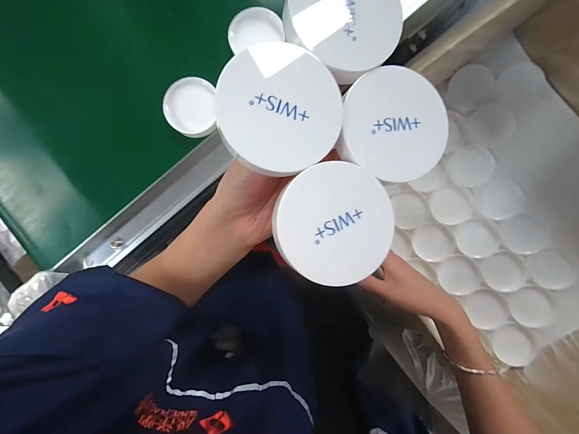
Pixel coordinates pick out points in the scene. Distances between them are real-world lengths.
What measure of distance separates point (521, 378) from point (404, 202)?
36.4 centimetres

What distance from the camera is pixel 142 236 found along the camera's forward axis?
15.24 inches

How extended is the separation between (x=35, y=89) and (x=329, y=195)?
1.857 ft

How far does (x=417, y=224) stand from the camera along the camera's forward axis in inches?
21.07

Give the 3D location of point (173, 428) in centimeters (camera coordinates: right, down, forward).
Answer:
(-8.7, 15.9, 20.6)

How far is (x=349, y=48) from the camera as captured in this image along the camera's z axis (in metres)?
0.174

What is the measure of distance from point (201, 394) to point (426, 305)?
0.881 ft

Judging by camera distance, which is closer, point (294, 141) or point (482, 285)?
point (294, 141)

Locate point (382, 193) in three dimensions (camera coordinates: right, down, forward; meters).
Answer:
(0.060, -0.015, 0.176)

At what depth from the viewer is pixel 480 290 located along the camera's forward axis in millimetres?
524

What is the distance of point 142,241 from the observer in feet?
1.269

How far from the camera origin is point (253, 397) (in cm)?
23.9

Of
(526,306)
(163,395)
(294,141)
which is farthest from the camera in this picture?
(526,306)

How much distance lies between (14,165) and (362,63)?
1.687 feet

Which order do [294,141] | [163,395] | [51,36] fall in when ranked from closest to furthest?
[294,141] → [163,395] → [51,36]

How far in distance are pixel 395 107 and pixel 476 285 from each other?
19.40 inches

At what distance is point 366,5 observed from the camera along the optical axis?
176 mm

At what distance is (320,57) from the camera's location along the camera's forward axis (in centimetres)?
16.7

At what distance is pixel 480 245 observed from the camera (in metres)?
0.523

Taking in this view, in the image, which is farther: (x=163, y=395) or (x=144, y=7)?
(x=144, y=7)

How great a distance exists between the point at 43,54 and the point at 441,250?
789mm

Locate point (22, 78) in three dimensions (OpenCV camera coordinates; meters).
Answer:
(-0.435, -0.225, 0.444)

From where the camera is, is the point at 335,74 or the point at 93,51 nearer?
the point at 335,74
